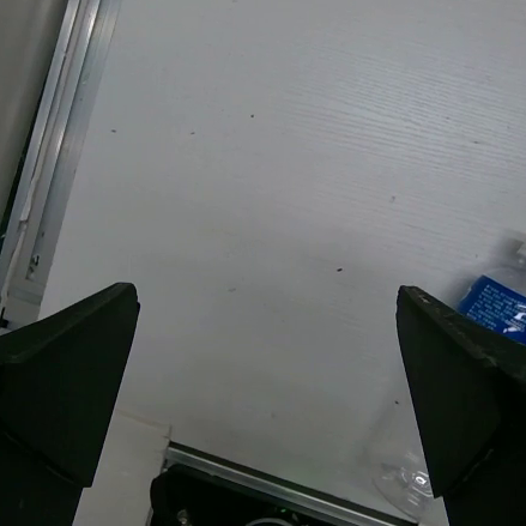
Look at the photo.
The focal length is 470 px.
Question: If crop_x is updated from the metal rail near (x=56, y=155)'s center x to the blue-labelled bottle near (x=512, y=316)'s center x, does the crop move toward the right or left?
Answer: Right.

Question: If you rotated the image a half turn, which side of the blue-labelled bottle near (x=512, y=316) would the metal rail near (x=56, y=155) be on, left or right?
Answer: Right.

